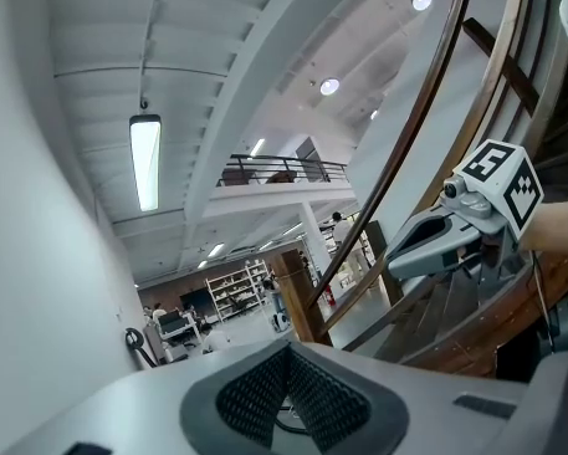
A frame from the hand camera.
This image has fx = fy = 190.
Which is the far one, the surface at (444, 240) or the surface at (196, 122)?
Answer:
The surface at (196, 122) is more distant.
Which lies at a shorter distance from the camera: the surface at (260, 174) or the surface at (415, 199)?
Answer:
the surface at (415, 199)
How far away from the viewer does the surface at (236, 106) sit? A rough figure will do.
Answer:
The camera is 1.3 m from the surface at (236, 106).
